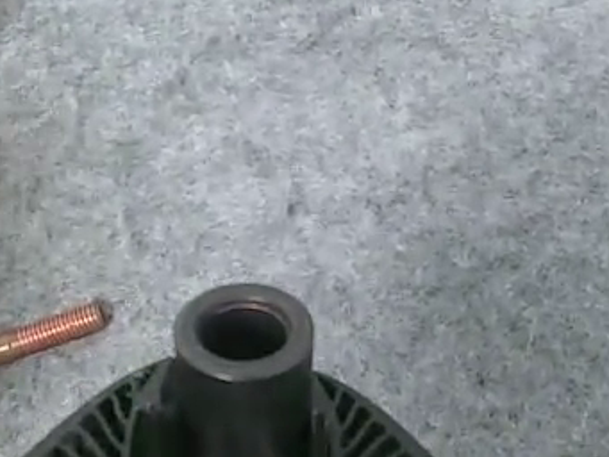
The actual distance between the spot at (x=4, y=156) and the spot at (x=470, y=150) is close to 17 centimeters.
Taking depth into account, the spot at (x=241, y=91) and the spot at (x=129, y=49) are 5 centimeters apart.
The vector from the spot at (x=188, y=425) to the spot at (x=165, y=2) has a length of 23 centimeters.
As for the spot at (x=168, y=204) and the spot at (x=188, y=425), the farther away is the spot at (x=168, y=204).
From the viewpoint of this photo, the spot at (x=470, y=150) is 27 centimeters away.
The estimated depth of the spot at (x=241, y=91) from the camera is 29 centimeters.
